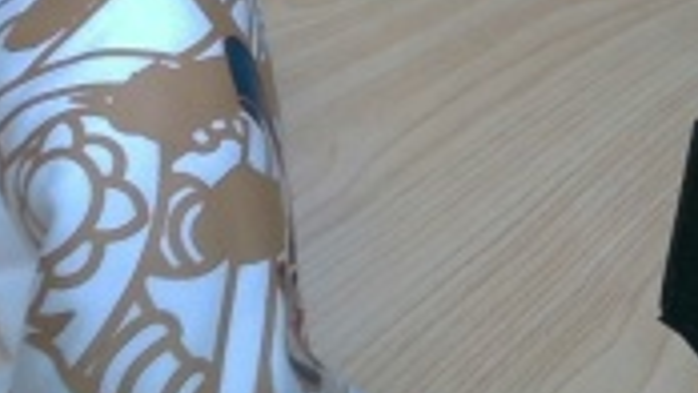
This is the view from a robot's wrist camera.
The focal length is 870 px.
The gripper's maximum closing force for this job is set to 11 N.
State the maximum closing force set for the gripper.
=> 11 N
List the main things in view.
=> a patterned shiny item, a wood-grain surface, a black object
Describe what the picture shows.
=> A white and brown patterned item, possibly a bag, lies on a light wood-grain surface, with part of a black object at the right edge.
What's the depth of point (346, 194) in this frame? I need it in inches. A rough figure will do.
=> 11 in
Compute the depth of the bag at pixel (150, 286) in camera coordinates. I need it in inches. A rough figure will do.
=> 6 in
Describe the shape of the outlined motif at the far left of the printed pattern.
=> like a flower with rounded petals
What's the range from the camera to point (639, 338)? I need it in inches. A rough figure will do.
=> 10 in
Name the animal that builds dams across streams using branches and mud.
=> beaver
